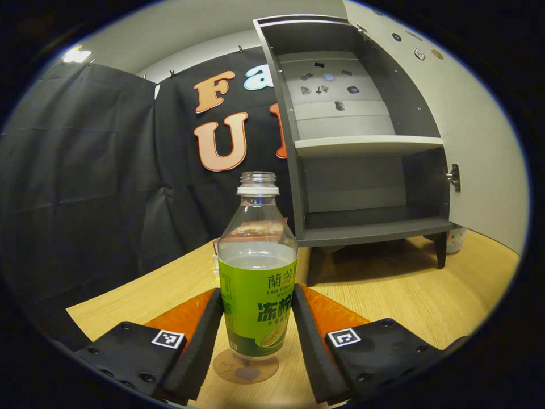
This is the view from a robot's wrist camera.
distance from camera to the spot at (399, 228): 12.5 inches
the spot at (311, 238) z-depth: 14.2 inches
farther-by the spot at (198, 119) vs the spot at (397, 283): 20.7 inches
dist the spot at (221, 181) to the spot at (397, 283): 33.4 inches
